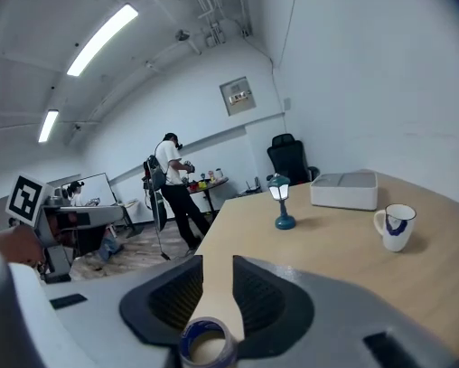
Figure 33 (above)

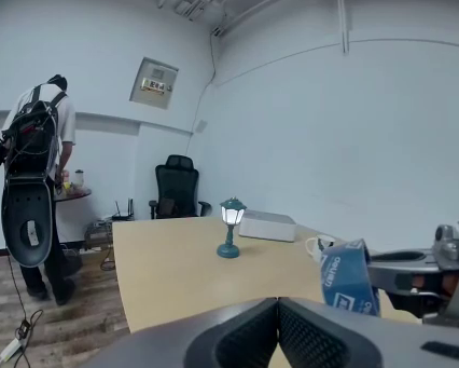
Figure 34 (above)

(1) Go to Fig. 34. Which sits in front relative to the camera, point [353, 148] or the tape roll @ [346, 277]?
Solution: tape roll @ [346, 277]
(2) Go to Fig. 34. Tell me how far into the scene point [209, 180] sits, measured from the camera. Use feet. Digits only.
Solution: 6.5
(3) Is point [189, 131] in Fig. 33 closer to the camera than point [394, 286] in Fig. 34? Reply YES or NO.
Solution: NO.
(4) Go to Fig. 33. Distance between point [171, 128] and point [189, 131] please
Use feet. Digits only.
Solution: 1.2
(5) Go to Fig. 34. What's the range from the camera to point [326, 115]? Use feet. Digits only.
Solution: 3.1
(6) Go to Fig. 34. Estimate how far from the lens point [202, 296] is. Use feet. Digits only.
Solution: 1.0
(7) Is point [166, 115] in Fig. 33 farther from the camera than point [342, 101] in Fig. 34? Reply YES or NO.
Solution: YES.
